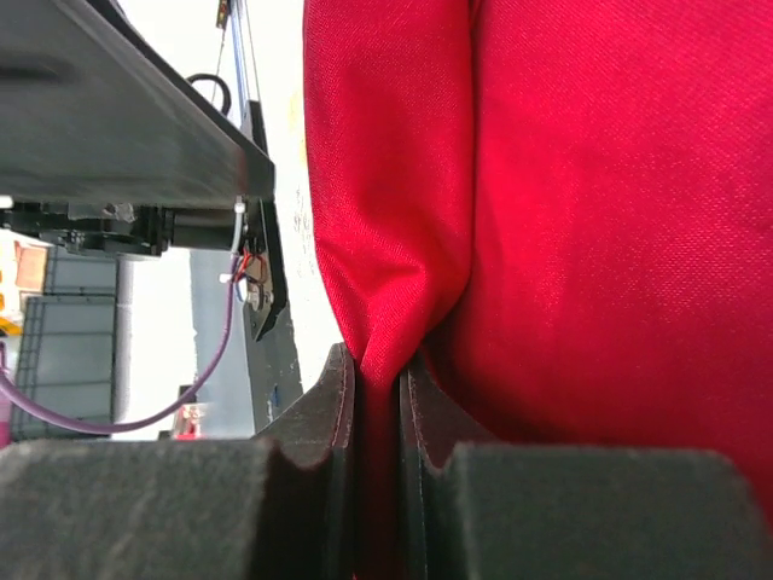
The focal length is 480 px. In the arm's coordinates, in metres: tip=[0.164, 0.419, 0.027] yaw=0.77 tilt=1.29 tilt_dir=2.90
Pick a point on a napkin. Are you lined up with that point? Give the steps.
Napkin: pixel (580, 181)
Spot straight below the gripper: (420, 355)
Offset right in the image ≈ 0.067 m
Offset up in the image ≈ 0.039 m
Image right, in the arm's axes = (cos(yaw), sin(yaw)) = (cos(0.77), sin(0.77)) = (0.718, 0.696)
Image up, in the arm's axes = (-sin(yaw), cos(yaw)) = (-0.696, 0.718)
Move = offset right × image right + offset up × image up = 0.067 × (0.718, 0.696) + 0.039 × (-0.696, 0.718) = (0.021, 0.075) m
New position = tip + move = (0.164, 0.419) + (0.021, 0.075) = (0.185, 0.494) m
Length of the move = √(0.021² + 0.075²) = 0.078 m
Lined up (within 0.02 m)? 0.078 ≥ 0.02, so no
